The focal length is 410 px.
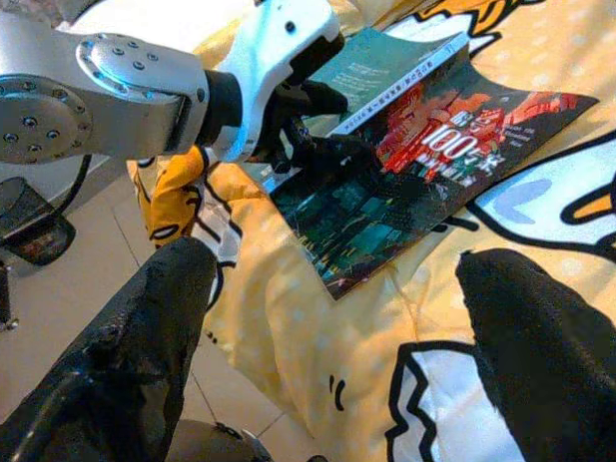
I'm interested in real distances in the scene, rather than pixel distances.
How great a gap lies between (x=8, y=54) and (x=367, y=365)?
0.237 metres

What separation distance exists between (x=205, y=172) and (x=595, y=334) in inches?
15.21

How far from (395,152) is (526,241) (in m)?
0.120

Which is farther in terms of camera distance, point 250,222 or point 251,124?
point 250,222

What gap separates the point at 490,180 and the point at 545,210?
0.034m

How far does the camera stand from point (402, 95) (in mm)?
315

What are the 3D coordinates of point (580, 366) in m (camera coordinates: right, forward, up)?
(0.041, 0.061, -0.020)

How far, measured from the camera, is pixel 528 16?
327 millimetres

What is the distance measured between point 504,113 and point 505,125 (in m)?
0.015

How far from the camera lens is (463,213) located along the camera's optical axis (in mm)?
246

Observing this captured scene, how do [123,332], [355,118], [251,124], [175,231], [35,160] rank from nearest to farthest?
[123,332] → [35,160] → [251,124] → [355,118] → [175,231]

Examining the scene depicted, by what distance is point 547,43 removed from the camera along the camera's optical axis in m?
0.300

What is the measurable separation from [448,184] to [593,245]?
0.085 metres

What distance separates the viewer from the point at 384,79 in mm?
322

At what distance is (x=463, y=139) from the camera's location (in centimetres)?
28.0

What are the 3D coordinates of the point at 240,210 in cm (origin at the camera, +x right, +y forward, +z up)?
(-6.1, 36.0, 1.8)

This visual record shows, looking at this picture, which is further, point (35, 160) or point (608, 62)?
point (608, 62)

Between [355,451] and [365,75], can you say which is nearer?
[355,451]

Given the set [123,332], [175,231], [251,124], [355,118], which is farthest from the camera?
[175,231]

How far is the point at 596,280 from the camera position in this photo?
0.195 metres

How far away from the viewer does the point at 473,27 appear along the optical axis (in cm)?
35.2

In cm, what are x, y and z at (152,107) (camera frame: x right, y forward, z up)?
(-8.0, 20.7, 6.3)

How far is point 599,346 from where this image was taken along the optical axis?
62mm
